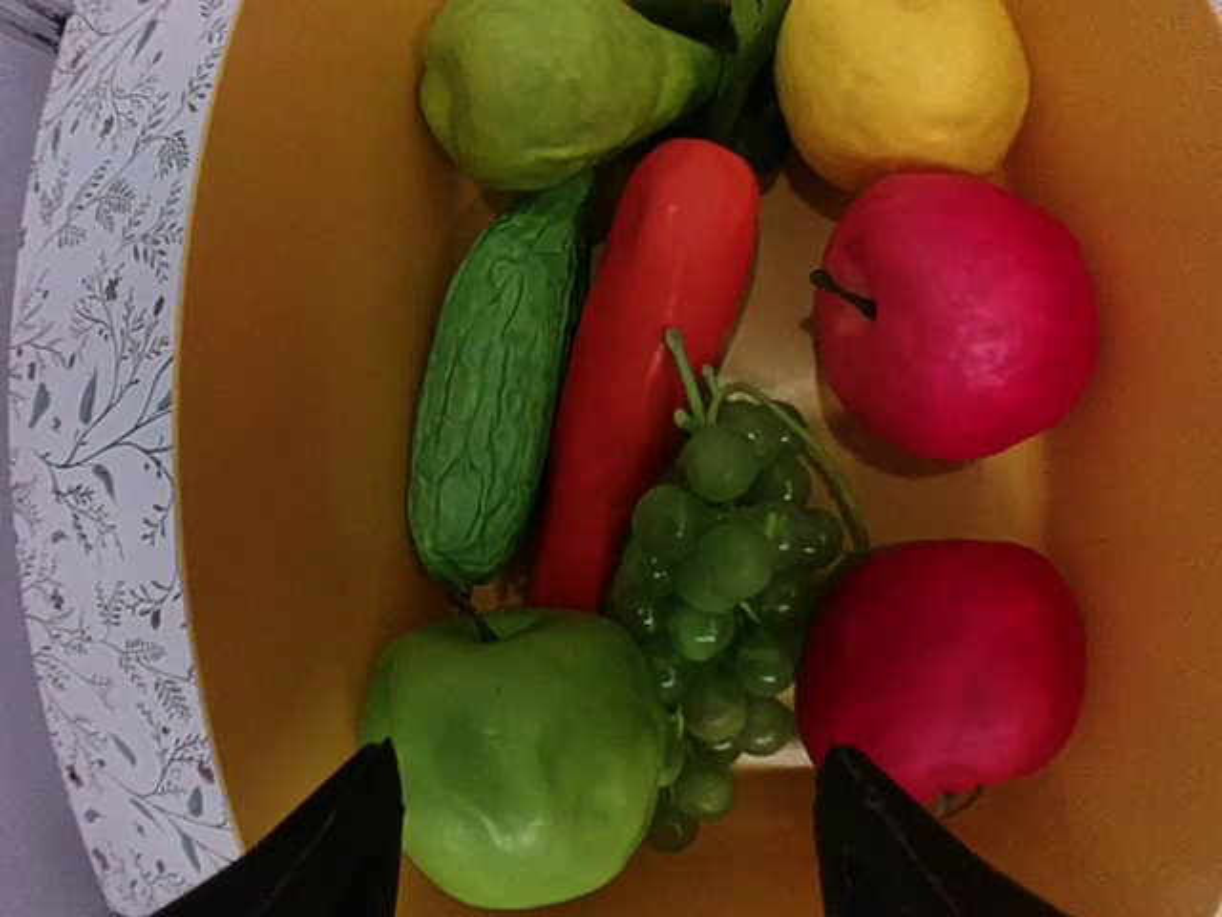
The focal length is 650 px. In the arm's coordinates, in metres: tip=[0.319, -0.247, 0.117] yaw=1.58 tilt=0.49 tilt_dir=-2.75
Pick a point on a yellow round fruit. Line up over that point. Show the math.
Yellow round fruit: pixel (888, 85)
Spot straight below the gripper: (666, 645)
Error right in the image ≈ 0.060 m
Error up in the image ≈ 0.140 m
Image right, in the arm's axes = (cos(yaw), sin(yaw)) = (cos(1.58), sin(1.58)) = (-0.009, 1.000)
Image up, in the arm's axes = (-sin(yaw), cos(yaw)) = (-1.000, -0.009)
Move = error right · image right + error up · image up = 0.060 · (-0.009, 1.000) + 0.140 · (-1.000, -0.009) = (-0.141, 0.059) m
New position = tip + move = (0.319, -0.247) + (-0.141, 0.059) = (0.178, -0.188) m
Length of the move = √((-0.141)² + 0.059²) = 0.153 m
Lined up before the move (within 0.02 m)? 0.153 ≥ 0.02, so no
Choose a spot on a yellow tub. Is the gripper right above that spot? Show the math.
Yellow tub: pixel (337, 220)
Spot straight below the gripper: (666, 645)
Error right in the image ≈ -0.079 m
Error up in the image ≈ 0.112 m
Image right, in the arm's axes = (cos(yaw), sin(yaw)) = (cos(1.58), sin(1.58)) = (-0.009, 1.000)
Image up, in the arm's axes = (-sin(yaw), cos(yaw)) = (-1.000, -0.009)
Move = error right · image right + error up · image up = -0.079 · (-0.009, 1.000) + 0.112 · (-1.000, -0.009) = (-0.111, -0.080) m
New position = tip + move = (0.319, -0.247) + (-0.111, -0.080) = (0.208, -0.327) m
Length of the move = √((-0.111)² + (-0.080)²) = 0.137 m
Lined up (within 0.02 m)? 0.137 ≥ 0.02, so no
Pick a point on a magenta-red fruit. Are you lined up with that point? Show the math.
Magenta-red fruit: pixel (944, 660)
Spot straight below the gripper: (666, 645)
Error right in the image ≈ 0.065 m
Error up in the image ≈ 0.007 m, ignoring height (the point only appears below the landing spot because of the viewpoint)
Image right, in the arm's axes = (cos(yaw), sin(yaw)) = (cos(1.58), sin(1.58)) = (-0.009, 1.000)
Image up, in the arm's axes = (-sin(yaw), cos(yaw)) = (-1.000, -0.009)
Move = error right · image right + error up · image up = 0.065 · (-0.009, 1.000) + 0.007 · (-1.000, -0.009) = (-0.008, 0.065) m
New position = tip + move = (0.319, -0.247) + (-0.008, 0.065) = (0.311, -0.182) m
Length of the move = √((-0.008)² + 0.065²) = 0.065 m
Lined up (within 0.02 m)? 0.065 ≥ 0.02, so no
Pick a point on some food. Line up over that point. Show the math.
Food: pixel (957, 325)
Spot straight below the gripper: (666, 645)
Error right in the image ≈ 0.066 m
Error up in the image ≈ 0.077 m
Image right, in the arm's axes = (cos(yaw), sin(yaw)) = (cos(1.58), sin(1.58)) = (-0.009, 1.000)
Image up, in the arm's axes = (-sin(yaw), cos(yaw)) = (-1.000, -0.009)
Move = error right · image right + error up · image up = 0.066 · (-0.009, 1.000) + 0.077 · (-1.000, -0.009) = (-0.078, 0.065) m
New position = tip + move = (0.319, -0.247) + (-0.078, 0.065) = (0.241, -0.182) m
Length of the move = √((-0.078)² + 0.065²) = 0.102 m
Lined up before the move (within 0.02 m)? 0.102 ≥ 0.02, so no
